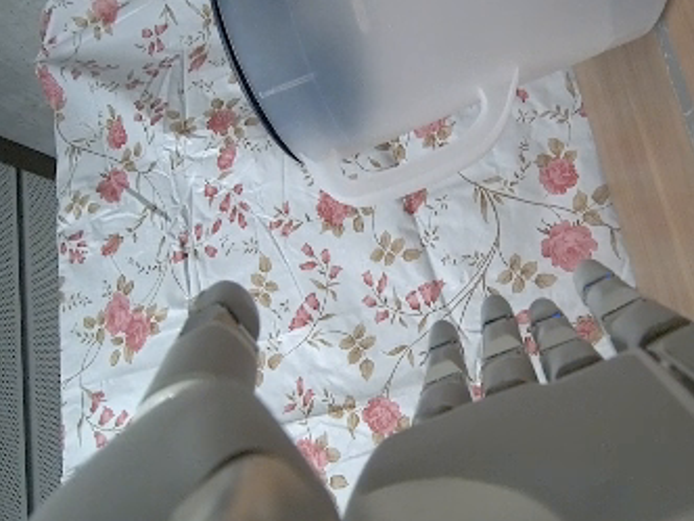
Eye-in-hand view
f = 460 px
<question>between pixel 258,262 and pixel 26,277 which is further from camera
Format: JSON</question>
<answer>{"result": "pixel 26,277"}</answer>
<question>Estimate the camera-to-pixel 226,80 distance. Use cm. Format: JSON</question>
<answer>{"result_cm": 83.5}</answer>
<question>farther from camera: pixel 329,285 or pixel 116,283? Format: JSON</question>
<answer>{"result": "pixel 116,283"}</answer>
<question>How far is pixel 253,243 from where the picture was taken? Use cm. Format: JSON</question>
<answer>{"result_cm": 74.1}</answer>
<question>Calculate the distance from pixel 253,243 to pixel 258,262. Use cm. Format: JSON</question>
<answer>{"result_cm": 2.8}</answer>
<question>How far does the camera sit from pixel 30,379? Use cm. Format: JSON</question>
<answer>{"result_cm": 156.3}</answer>
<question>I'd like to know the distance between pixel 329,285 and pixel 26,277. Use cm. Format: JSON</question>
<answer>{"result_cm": 133.9}</answer>
